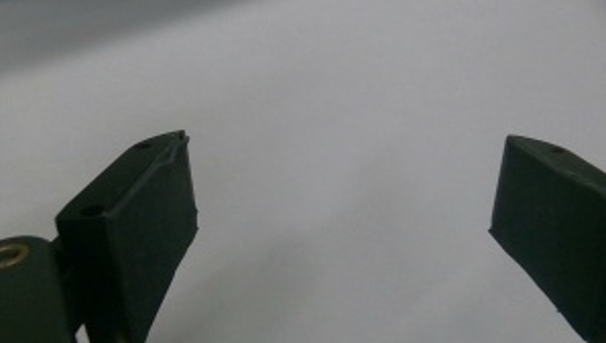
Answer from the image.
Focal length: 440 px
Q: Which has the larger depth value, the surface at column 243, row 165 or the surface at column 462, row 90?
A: surface at column 462, row 90
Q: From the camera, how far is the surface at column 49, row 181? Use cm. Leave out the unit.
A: 14.7
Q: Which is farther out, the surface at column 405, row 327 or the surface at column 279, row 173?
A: surface at column 279, row 173
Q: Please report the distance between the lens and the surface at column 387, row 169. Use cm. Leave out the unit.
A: 16.7
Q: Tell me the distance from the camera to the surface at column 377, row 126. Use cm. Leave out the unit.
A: 17.7
